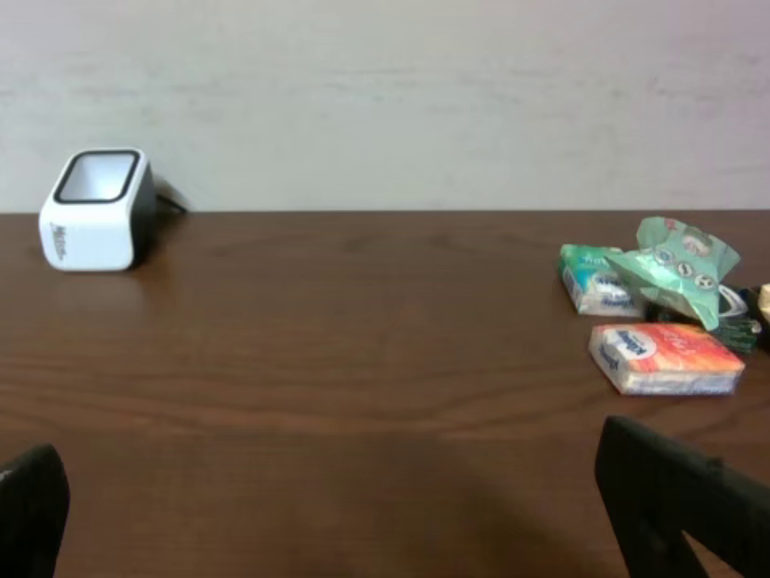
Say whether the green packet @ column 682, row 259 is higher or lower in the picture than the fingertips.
higher

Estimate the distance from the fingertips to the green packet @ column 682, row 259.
38.5 centimetres

